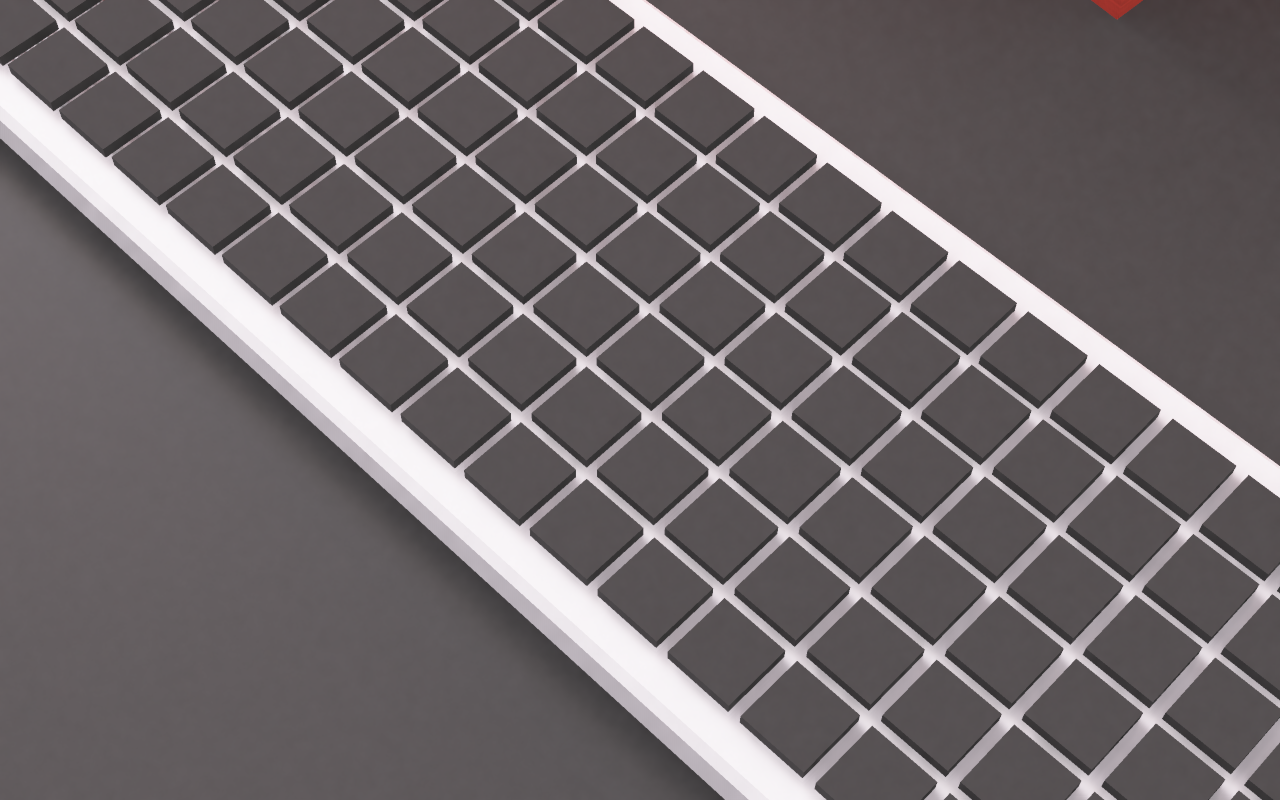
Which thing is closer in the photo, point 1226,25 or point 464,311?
point 464,311

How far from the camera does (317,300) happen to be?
43.3cm

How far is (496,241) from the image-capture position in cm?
44.2

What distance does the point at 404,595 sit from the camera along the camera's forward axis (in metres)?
0.416

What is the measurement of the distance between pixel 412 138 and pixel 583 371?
73 mm

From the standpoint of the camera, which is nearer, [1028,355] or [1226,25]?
[1028,355]

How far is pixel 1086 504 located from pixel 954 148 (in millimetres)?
105

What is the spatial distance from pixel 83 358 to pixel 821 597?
170 millimetres

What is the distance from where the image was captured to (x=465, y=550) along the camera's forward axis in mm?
412

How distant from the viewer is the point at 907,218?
450 millimetres

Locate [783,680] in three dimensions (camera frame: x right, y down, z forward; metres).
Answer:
(0.027, 0.053, 0.389)

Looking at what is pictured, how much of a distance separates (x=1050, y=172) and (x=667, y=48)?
3.69 inches

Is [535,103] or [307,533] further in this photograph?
[535,103]

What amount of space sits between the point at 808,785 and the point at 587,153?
155 mm

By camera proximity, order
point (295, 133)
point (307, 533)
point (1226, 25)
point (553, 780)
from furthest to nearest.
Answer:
1. point (1226, 25)
2. point (295, 133)
3. point (307, 533)
4. point (553, 780)

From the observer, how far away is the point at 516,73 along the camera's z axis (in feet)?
1.532

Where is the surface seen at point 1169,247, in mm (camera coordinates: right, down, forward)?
(121, -35, 464)

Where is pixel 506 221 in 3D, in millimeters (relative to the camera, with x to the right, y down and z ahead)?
(-29, -39, 448)

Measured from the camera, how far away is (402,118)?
0.463 m

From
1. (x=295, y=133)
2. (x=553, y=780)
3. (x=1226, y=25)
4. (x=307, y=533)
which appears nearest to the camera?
(x=553, y=780)

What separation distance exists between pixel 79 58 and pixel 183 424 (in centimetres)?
9.4

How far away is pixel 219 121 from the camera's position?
1.503 feet

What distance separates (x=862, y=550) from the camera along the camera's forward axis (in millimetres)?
403
